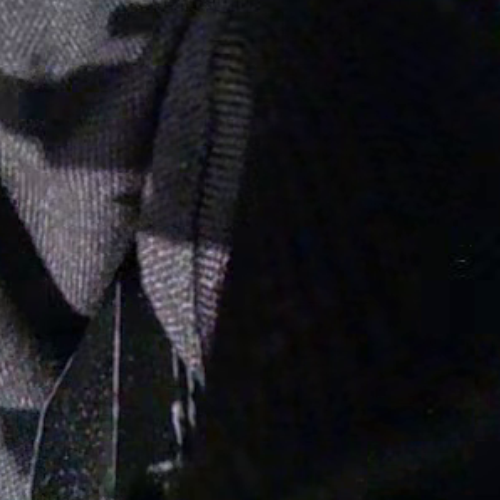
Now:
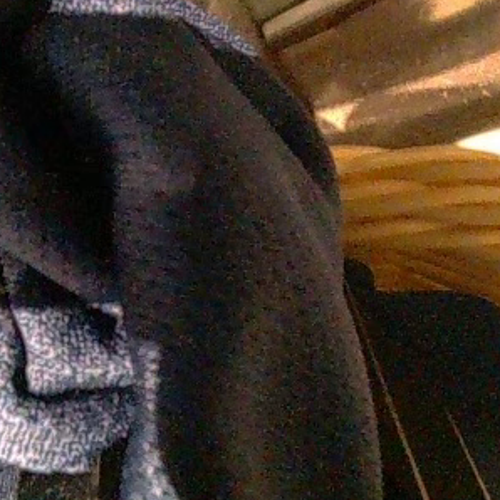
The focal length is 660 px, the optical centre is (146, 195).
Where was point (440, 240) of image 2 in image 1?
out of view
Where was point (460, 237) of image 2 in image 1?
out of view
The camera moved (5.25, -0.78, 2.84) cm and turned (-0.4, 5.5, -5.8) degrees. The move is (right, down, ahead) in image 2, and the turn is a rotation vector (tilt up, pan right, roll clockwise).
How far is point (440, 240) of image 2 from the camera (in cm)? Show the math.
In image 1: out of view, so can't triangulate
Depth by eye ≈ 12.0 cm
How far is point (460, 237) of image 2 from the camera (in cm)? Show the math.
In image 1: out of view, so can't triangulate
Depth by eye ≈ 11.9 cm
